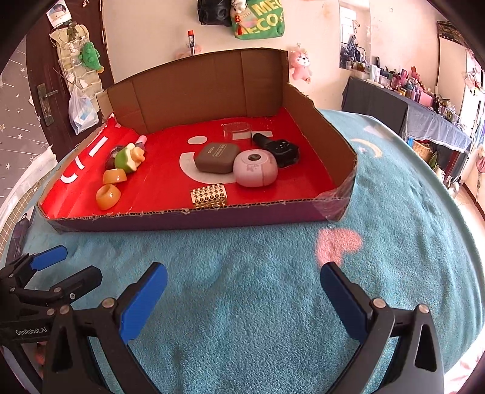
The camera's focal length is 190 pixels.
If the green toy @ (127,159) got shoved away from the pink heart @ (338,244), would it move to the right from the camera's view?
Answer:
No.
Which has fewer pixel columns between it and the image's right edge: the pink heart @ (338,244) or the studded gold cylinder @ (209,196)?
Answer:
The pink heart.
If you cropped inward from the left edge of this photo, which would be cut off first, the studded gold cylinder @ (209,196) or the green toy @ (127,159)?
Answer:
The green toy.
